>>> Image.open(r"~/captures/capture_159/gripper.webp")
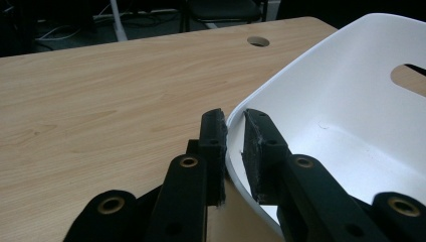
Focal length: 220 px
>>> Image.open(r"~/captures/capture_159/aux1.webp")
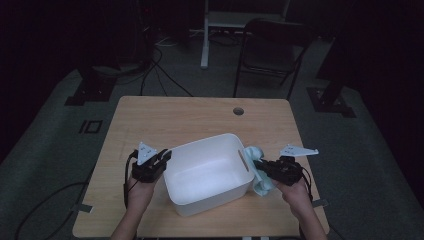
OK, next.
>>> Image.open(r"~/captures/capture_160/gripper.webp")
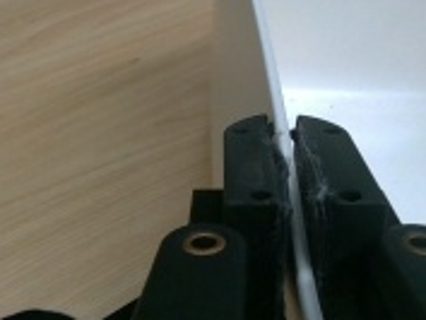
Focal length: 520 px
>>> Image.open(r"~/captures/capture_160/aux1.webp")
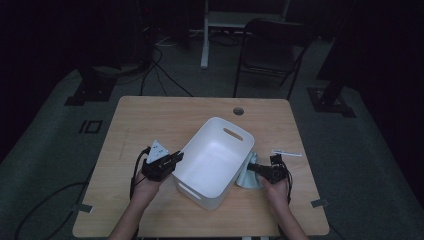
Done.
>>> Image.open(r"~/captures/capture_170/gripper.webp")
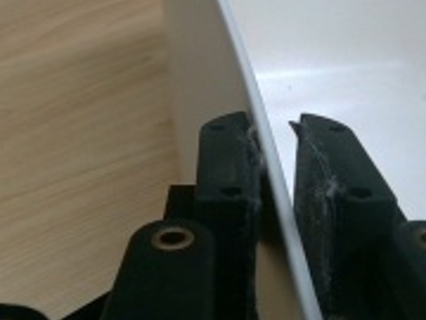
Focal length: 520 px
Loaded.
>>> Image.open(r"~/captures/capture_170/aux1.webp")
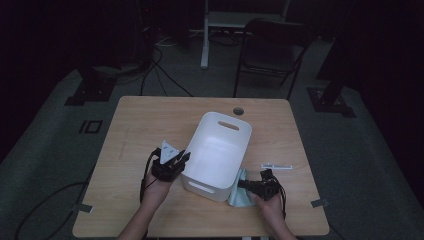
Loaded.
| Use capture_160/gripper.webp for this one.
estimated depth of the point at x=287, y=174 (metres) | 0.094 |
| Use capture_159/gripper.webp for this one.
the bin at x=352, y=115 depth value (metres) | 0.264 |
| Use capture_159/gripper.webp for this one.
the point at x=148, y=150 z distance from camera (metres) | 0.257 |
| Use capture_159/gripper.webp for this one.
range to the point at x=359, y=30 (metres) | 0.215 |
